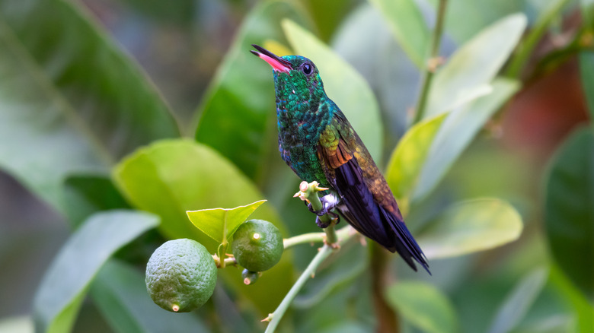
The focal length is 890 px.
**Question:** Estimate the camera's range to the hummingbird. Give it in mm.
**Answer:** 300

**Question:** Estimate the camera's range to the small green lime at pixel column 180, row 275. Give it in mm.
**Answer:** 272

**Question:** The hummingbird less wide than 60mm? Answer yes or no.
**Answer:** Yes

**Question:** Estimate the small green lime at pixel column 180, row 275's real width, not how big it looks in the image. Give it in mm.
**Answer:** 23

